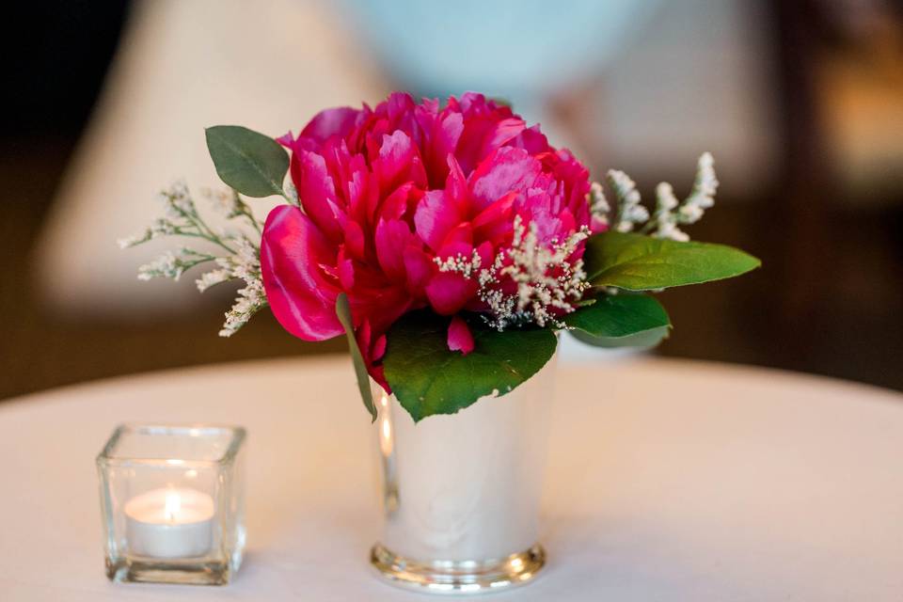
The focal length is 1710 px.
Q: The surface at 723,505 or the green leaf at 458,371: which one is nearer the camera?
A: The green leaf at 458,371
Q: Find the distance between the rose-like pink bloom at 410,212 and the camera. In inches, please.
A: Roughly 27.4 in
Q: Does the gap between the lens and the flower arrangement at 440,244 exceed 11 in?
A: Yes
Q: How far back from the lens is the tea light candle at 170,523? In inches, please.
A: Roughly 29.6 in
